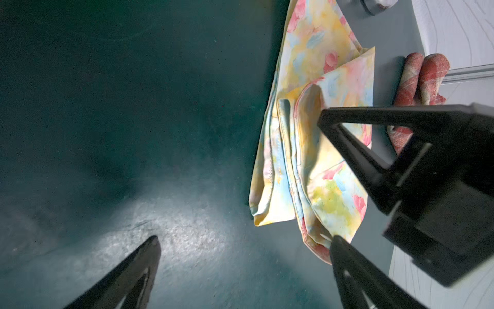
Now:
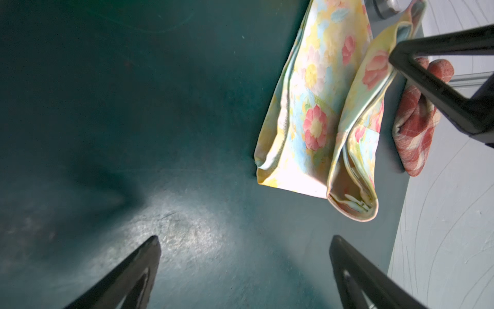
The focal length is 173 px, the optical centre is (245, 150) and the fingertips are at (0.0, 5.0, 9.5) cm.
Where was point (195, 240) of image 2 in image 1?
[171, 248]
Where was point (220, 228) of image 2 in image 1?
[199, 235]
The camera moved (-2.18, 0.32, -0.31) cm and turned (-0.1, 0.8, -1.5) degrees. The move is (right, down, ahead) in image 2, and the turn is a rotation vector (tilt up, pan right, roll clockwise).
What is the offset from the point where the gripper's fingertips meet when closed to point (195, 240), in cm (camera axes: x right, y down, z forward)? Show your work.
In image 1: (171, 248)
Lens distortion: small
With the camera's turn undone = (171, 248) rotated by (0.1, -0.8, 1.5) degrees = (166, 246)
Shift in x = 166 - 195 = -29 px
Pixels from centre = 166 - 245 = -79 px
Depth = (focal length * move right - pixels from centre * move ahead) / shift = (173 * (-2.18) - (-79) * (-0.31)) / (-29) = (-377.14 - 24.49) / (-29) = -401.63 / (-29) = 13.8 cm
Right of the camera: about -4.0 cm
Down from the camera: about 6.8 cm
Offset = (right, down, depth) - fingertips = (-4.0, 6.8, 13.8) - (0.0, 5.0, 9.5) = (-4.0, 1.8, 4.3) cm
If I closed now, would that point be between the fingertips? no
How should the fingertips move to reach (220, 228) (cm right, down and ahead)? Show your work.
In image 1: (199, 235)
Lens distortion: small
With the camera's turn undone = (199, 235) rotated by (0.1, -0.8, 1.5) degrees = (194, 234)
Shift in x = 194 - 220 = -26 px
Pixels from centre = 194 - 245 = -51 px
Depth = (focal length * move right - pixels from centre * move ahead) / shift = (173 * (-2.18) - (-51) * (-0.31)) / (-26) = (-377.14 - 15.81) / (-26) = -392.95 / (-26) = 15.1 cm
Right of the camera: about -2.1 cm
Down from the camera: about 6.4 cm
Offset = (right, down, depth) - fingertips = (-2.1, 6.4, 15.1) - (0.0, 5.0, 9.5) = (-2.1, 1.4, 5.6) cm
If I closed now, would that point be between the fingertips? no
